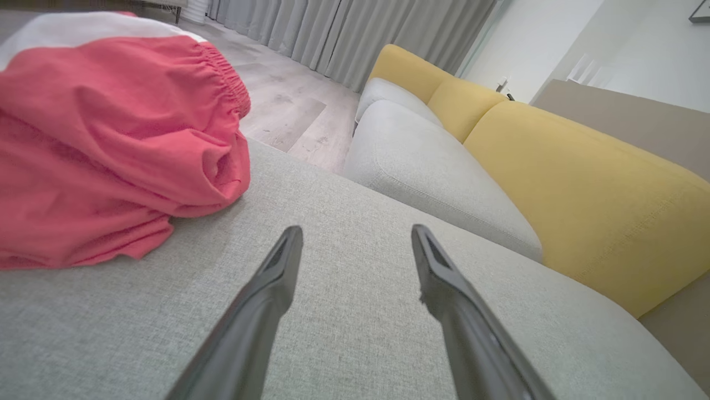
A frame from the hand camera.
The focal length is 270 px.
The photo places the spot at (602, 220) at a depth of 26 inches.
The depth of the spot at (94, 232) is 6 inches.
The spot at (94, 232) and the spot at (344, 24) are 144 inches apart.
The spot at (115, 161) has a depth from the camera of 6 inches.
The spot at (115, 161) and the spot at (483, 104) sit about 70 inches from each other.
When the spot at (483, 104) and the spot at (237, 20) are compared by camera distance, the farther is the spot at (237, 20).
